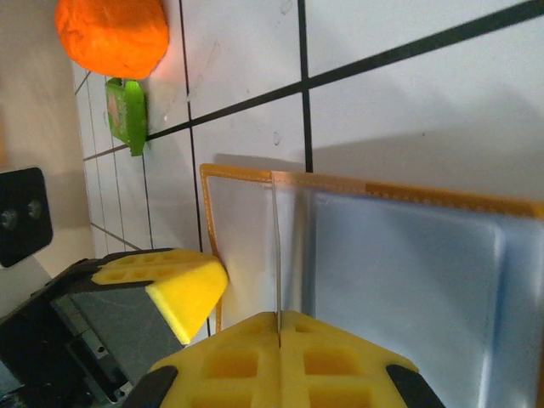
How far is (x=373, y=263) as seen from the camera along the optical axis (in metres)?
0.10

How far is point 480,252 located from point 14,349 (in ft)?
0.54

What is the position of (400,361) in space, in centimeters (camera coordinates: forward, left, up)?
(6.3, -2.5, -2.9)

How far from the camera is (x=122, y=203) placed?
35.4cm

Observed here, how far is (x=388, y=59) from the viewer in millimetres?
93

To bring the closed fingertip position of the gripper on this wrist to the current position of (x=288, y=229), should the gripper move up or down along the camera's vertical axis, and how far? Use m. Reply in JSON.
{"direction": "up", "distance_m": 0.026}

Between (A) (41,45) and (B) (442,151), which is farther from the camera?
(A) (41,45)

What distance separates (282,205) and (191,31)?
4.74 inches

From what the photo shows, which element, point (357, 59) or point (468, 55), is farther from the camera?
point (357, 59)

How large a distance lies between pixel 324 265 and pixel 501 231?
0.06 meters

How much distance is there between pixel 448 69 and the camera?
0.266 feet

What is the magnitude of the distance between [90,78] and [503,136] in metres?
0.45

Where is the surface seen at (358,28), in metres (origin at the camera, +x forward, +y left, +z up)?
(0.100, -0.026, 0.054)

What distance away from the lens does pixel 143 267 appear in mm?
167

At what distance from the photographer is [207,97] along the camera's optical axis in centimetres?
17.9

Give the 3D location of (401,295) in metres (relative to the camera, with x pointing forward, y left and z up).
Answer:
(0.095, -0.037, -0.025)

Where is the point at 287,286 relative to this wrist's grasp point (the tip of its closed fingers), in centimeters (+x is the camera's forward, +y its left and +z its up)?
(4.1, -0.4, 0.3)

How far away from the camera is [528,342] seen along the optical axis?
7.1 centimetres

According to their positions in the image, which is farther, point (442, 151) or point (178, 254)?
point (178, 254)

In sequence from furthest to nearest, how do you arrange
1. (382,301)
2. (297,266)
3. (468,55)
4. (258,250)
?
(258,250) → (297,266) → (382,301) → (468,55)

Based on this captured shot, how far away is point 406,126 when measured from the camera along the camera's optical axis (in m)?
0.09

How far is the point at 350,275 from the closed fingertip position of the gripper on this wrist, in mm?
31

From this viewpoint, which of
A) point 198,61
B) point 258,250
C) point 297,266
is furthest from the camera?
point 198,61

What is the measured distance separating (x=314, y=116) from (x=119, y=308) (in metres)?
0.12

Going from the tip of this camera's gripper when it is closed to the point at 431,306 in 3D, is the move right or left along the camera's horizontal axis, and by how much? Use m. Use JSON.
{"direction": "right", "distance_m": 0.040}

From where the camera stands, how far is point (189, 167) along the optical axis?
0.21 metres

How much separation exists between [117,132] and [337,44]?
0.741ft
